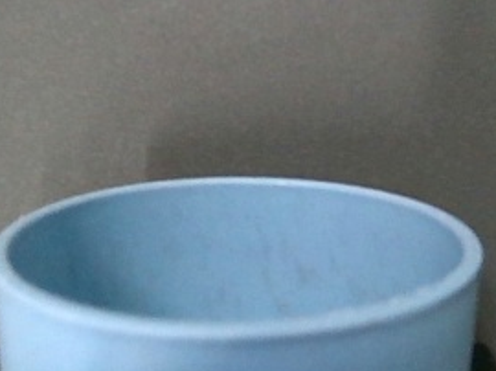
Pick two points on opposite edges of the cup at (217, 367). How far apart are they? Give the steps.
Real span ≈ 7.5 cm
Opposite edges: (0, 367), (469, 367)
Span in pixels = 469 - 0 = 469 px
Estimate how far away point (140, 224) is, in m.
0.145
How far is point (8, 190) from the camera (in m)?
0.160
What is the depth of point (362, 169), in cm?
15.5
